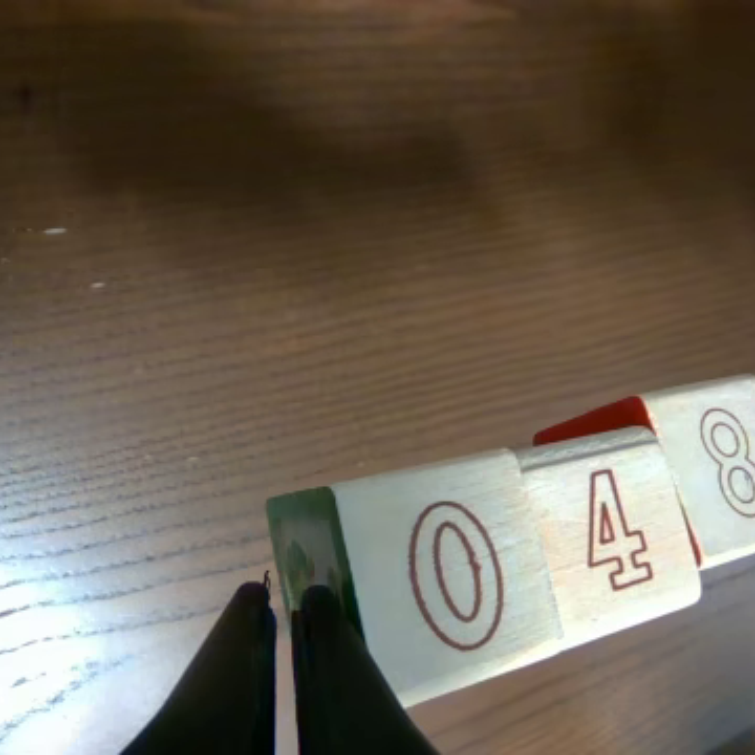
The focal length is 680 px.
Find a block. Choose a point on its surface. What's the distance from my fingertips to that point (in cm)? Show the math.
Where the fingertips would meet: pixel (278, 620), depth ≈ 9.5 cm
Block: pixel (605, 504), depth ≈ 10.6 cm
Forward = object depth − fingertip depth = 10.6 − 9.5 = 1.1 cm
Right of the fingertips ≈ 5.1 cm
Down from the fingertips ≈ -1.4 cm
Straight-line distance = √(forward² + right² + down²) = √(1.1² + 5.1² + (-1.4)²) = 5.4 cm
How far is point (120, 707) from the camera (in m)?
0.209
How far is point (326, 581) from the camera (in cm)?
9.4
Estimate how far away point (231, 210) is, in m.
0.201
